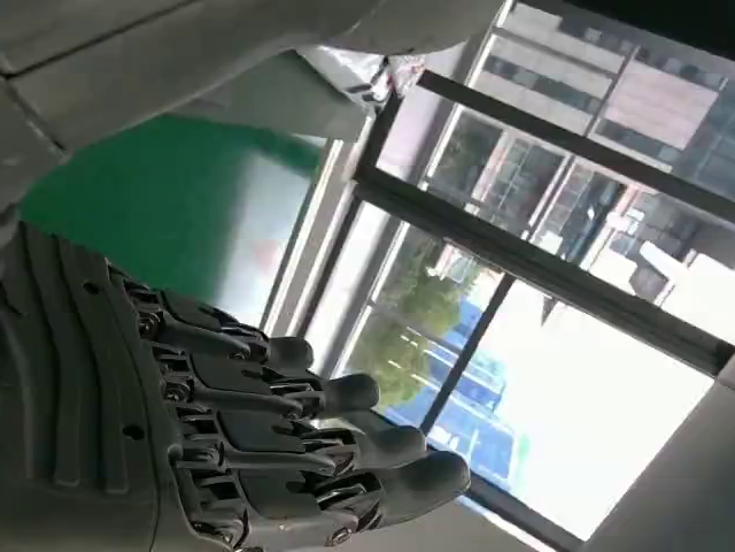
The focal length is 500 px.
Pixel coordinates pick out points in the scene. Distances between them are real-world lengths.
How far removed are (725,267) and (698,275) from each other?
0.108 meters

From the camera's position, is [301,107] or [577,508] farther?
[577,508]

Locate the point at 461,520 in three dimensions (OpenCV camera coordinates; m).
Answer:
(0.477, 1.251, 2.539)

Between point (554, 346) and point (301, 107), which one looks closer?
point (301, 107)

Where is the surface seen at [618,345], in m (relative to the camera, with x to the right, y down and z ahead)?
(1.238, 0.344, 2.482)

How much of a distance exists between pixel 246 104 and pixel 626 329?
242.4 centimetres

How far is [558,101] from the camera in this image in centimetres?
247.7

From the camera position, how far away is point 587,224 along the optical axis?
8.130ft

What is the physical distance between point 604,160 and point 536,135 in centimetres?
34.2

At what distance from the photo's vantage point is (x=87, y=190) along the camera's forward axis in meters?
0.391

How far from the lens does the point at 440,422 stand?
2827 mm

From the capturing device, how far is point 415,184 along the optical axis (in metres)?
2.729

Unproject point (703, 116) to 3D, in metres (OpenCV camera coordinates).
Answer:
(1.521, -0.722, 2.284)

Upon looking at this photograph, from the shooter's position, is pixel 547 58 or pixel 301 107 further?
pixel 547 58

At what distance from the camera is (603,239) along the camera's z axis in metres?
2.461

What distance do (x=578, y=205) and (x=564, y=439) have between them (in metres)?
1.216

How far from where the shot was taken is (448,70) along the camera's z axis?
2.626 meters

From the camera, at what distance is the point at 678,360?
2381 millimetres

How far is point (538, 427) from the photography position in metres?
2.656

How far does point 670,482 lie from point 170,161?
8.619 feet

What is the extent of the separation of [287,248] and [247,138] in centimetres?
31.7
